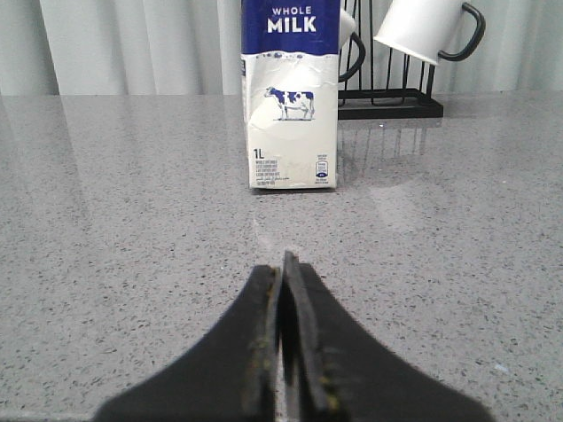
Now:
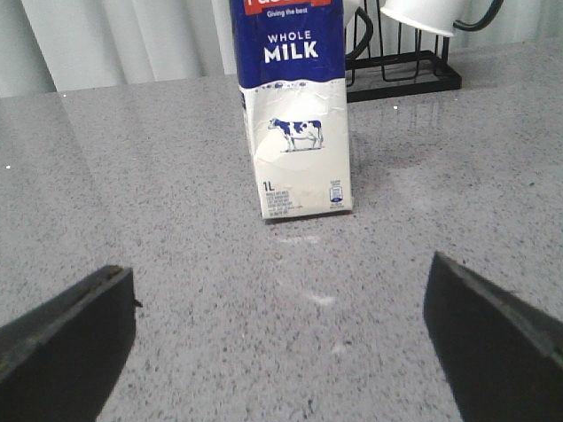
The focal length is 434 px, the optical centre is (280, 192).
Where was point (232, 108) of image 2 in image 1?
[228, 116]
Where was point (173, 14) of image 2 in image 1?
[182, 33]
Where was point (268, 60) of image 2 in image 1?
[270, 30]
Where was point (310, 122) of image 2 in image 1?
[304, 93]
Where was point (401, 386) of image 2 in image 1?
[371, 309]
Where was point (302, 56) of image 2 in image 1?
[302, 30]
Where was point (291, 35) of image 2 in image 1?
[293, 9]
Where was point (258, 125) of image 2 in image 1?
[255, 92]
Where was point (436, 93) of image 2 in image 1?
[420, 119]
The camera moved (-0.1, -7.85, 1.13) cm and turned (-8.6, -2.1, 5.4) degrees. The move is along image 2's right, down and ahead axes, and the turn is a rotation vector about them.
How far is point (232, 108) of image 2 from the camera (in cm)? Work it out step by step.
Match in image 1: (228, 116)
Lens distortion: small
Without the rotation = (228, 116) rotated by (8.6, 2.1, -5.4) degrees = (232, 52)
Parallax in y = 52 − 108 = -56 px
Pixels from centre = 52 − 192 = -140 px
Depth = (focal length × move down − pixels from centre × move ahead) ÷ parallax = (434 × (-7.85) − (-140) × 1.13) ÷ (-56) = (-3406.9 − (-158.2)) ÷ (-56) = -3248.7 ÷ (-56) = 58.0 cm
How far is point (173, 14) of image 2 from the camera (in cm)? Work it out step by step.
Match in image 1: (182, 33)
Lens distortion: small
Without the rotation = (182, 33) rotated by (8.6, 2.1, -5.4) degrees = (174, -34)
Parallax in y = -34 − 14 = -48 px
Pixels from centre = -34 − 192 = -226 px
Depth = (focal length × move down − pixels from centre × move ahead) ÷ parallax = (434 × (-7.85) − (-226) × 1.13) ÷ (-48) = (-3406.9 − (-255.38)) ÷ (-48) = -3151.52 ÷ (-48) = 65.7 cm
